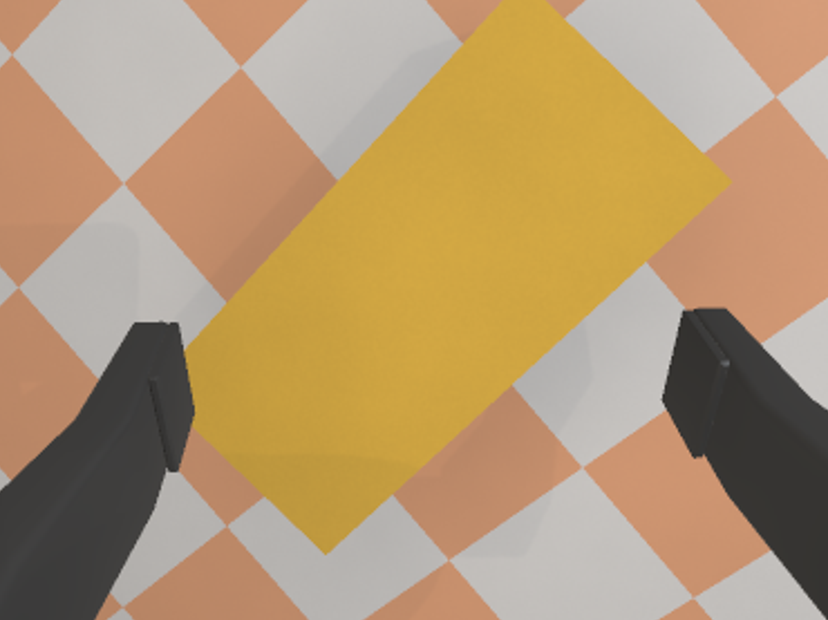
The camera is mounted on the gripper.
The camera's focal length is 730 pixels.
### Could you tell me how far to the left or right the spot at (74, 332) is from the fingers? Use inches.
left: 3.2 inches

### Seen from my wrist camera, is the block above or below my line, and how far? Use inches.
up: 0.5 inches

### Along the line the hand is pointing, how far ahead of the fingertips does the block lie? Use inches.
0.3 inches

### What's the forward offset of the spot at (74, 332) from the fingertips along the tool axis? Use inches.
1.8 inches

